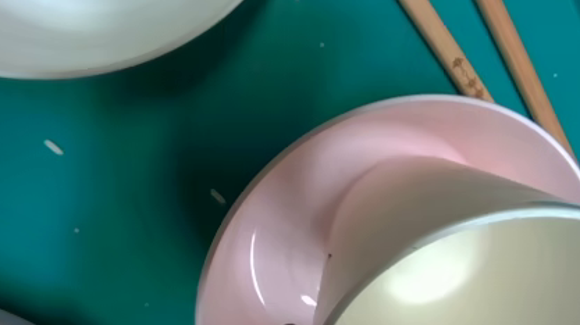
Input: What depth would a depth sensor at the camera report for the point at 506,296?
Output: about 0.124 m
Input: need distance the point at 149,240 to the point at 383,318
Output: about 0.082 m
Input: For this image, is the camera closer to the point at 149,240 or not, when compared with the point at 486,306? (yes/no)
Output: no
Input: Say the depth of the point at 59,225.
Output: about 0.150 m
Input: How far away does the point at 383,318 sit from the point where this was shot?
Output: about 0.133 m
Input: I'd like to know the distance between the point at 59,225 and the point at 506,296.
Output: about 0.141 m
